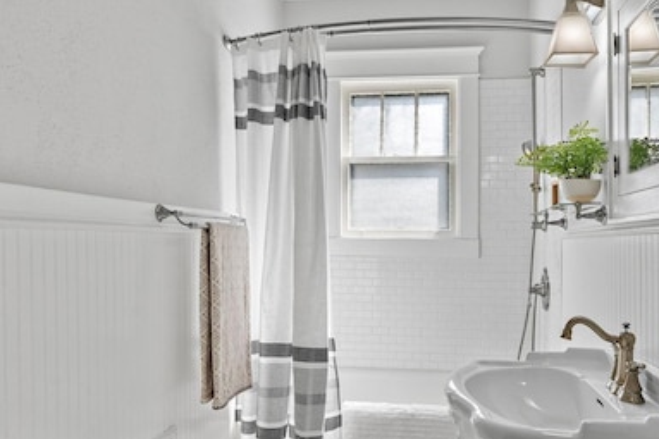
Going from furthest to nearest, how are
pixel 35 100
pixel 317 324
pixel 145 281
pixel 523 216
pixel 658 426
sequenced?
pixel 523 216 → pixel 317 324 → pixel 145 281 → pixel 35 100 → pixel 658 426

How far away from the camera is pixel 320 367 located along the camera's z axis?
92.8 inches

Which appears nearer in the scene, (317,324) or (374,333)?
(317,324)

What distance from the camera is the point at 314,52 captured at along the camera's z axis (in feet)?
8.07

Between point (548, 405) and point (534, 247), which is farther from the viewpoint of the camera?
point (534, 247)

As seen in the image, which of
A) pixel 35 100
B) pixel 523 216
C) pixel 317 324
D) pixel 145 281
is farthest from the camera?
pixel 523 216

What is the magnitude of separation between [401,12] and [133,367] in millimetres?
2417

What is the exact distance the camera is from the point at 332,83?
3291mm

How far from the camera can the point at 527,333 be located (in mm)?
2852

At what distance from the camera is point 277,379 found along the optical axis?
93.4 inches

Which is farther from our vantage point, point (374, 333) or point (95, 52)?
point (374, 333)

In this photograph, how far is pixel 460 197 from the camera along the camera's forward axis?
3.08 m

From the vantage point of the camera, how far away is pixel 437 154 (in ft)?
10.5

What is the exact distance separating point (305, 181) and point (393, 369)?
1.27 m

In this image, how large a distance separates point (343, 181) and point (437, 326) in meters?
0.97

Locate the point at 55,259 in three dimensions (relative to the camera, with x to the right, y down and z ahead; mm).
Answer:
(-677, 104, 1486)

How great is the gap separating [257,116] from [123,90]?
2.58 feet

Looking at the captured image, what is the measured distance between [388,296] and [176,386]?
4.54 ft

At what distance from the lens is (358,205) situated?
3275 mm

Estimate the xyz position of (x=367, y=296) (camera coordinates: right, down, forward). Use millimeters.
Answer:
(218, 438, 3155)

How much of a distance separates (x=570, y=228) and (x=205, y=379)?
152 centimetres

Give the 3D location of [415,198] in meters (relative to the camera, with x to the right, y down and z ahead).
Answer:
(0.49, -0.11, 3.19)

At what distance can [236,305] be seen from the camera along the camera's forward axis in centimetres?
227
